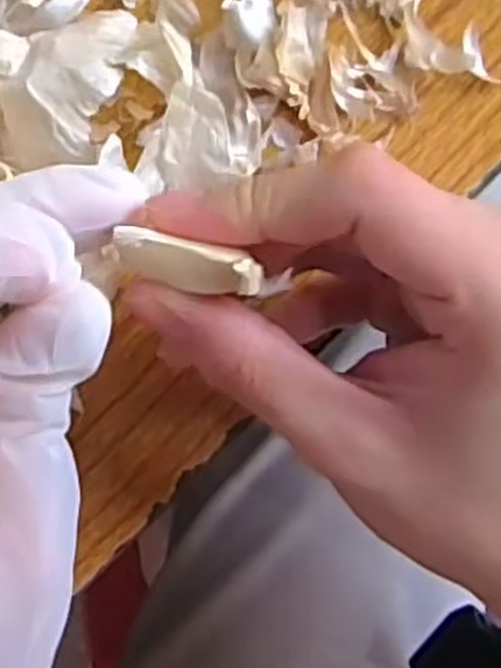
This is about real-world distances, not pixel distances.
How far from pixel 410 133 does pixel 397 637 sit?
0.19 m

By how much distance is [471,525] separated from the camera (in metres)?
0.22

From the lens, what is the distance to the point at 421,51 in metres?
0.25

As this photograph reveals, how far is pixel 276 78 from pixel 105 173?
0.07 metres

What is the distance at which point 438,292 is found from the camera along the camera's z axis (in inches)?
7.26

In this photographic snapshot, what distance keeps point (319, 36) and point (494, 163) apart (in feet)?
0.20

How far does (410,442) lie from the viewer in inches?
8.08

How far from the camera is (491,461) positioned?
205mm

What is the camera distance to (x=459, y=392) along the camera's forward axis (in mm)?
195

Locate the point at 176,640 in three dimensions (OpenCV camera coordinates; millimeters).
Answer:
(-32, 130, 394)

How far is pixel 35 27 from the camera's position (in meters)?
0.24

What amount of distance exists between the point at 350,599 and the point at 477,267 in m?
0.20

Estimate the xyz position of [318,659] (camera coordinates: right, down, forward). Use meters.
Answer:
(0.025, 0.123, 0.358)

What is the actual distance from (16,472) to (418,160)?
5.64 inches

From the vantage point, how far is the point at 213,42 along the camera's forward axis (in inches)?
9.60

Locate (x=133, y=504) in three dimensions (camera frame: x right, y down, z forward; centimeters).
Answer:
(-3.3, 4.7, 25.6)

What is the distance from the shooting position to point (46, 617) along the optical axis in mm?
197
